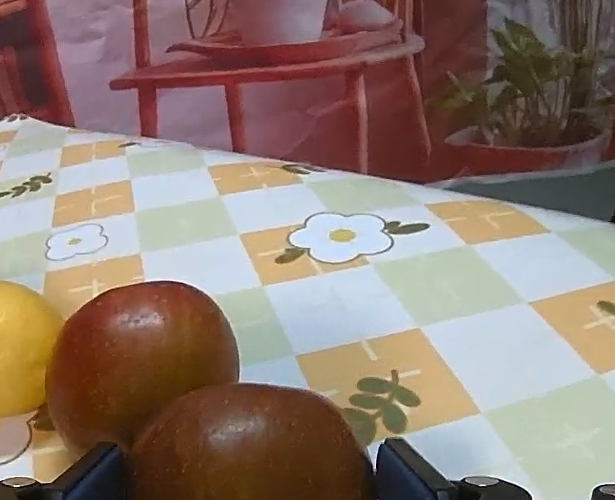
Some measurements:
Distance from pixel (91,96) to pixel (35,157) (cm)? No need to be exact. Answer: roughly 36 cm
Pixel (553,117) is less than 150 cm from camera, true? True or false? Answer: true
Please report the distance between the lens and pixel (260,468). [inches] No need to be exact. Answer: I'd say 5 in.
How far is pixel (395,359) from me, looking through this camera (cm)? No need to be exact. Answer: About 24 cm.
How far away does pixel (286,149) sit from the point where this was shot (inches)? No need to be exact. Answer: The camera is 36 in from pixel (286,149).
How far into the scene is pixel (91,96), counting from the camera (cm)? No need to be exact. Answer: Roughly 81 cm.
